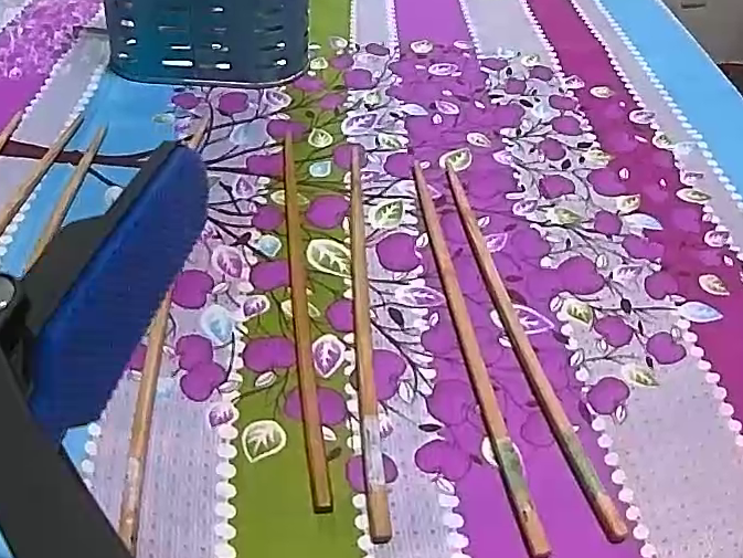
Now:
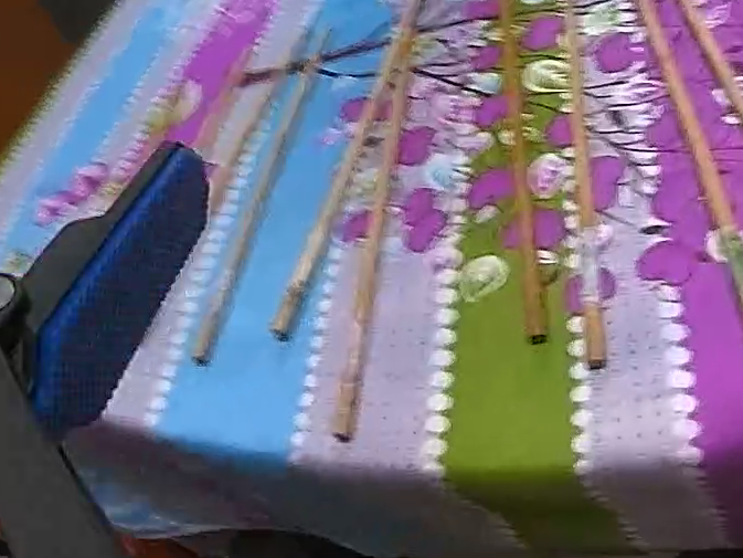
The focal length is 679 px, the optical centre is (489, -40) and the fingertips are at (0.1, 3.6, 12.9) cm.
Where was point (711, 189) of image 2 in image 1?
[486, 401]
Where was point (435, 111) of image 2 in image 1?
[213, 258]
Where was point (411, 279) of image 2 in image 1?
[187, 425]
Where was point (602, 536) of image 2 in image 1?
out of view
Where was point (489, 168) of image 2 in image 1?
[267, 334]
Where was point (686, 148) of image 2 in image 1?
[462, 360]
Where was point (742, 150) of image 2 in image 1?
[514, 372]
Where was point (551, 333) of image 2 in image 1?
[335, 505]
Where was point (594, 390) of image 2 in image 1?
out of view
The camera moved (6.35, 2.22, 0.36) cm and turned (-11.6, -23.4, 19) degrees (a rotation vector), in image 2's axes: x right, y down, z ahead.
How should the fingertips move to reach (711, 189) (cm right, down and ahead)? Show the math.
Same point in image 1: (486, 401)
Lens distortion: significant, but it mostly cancels in the depth
Corrected for the turn = (486, 401) rotated by (11.6, 23.4, -19) degrees = (890, 199)
Parallax in x = 890 - 711 = 179 px
Pixels from centre = 890 - 489 = 401 px
Depth = (focal length * move right - pixels from centre * move ahead) / parallax = (679 * 6.35 - 401 * 0.36) / 179 = (4311.65 - 144.36) / 179 = 4167.29 / 179 = 23.3 cm
Right of the camera ~ 8.3 cm
Down from the camera ~ 8.5 cm
Offset = (right, down, depth) - fingertips = (8.3, 8.5, 23.3) - (0.1, 3.6, 12.9) = (8.2, 4.9, 10.4) cm
Would closing now pinch that exact spot? no
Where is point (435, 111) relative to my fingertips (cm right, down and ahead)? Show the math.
Same point in image 1: (213, 258)
Lens distortion: too large to triangulate
Depth ~ 32.8 cm
Right of the camera = (x - centre x) * depth / focal length = (435 - 489) * 32.8 / 679 = -2.6 cm
Down from the camera = (y - centre y) * depth / focal length = (111 - (-40)) * 32.8 / 679 = 7.3 cm
Offset = (right, down, depth) - fingertips = (-2.6, 7.3, 32.8) - (0.1, 3.6, 12.9) = (-2.7, 3.7, 19.9) cm
Would closing now pinch that exact spot? no
